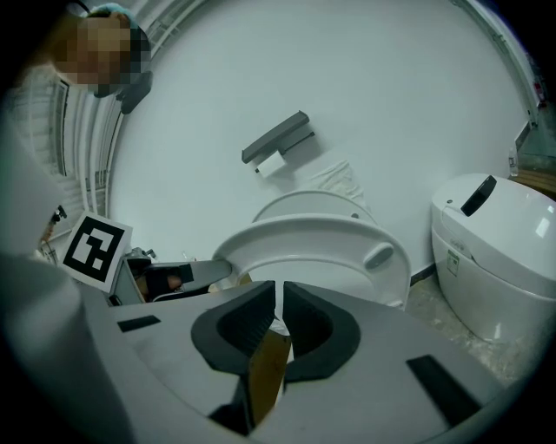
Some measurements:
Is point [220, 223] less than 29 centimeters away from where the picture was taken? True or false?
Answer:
False
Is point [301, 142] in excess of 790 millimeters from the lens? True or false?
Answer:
False
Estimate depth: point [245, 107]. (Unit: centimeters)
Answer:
47.3
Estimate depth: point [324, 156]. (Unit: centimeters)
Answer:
48.3
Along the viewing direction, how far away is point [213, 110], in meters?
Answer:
0.502
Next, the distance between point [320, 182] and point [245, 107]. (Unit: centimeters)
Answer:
51.4
